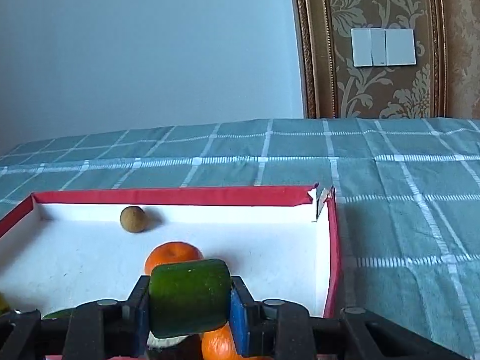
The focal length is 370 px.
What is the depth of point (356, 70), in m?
0.752
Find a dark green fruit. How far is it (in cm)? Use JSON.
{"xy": [189, 294], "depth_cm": 12.5}
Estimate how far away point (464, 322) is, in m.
0.188
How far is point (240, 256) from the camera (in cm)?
29.9
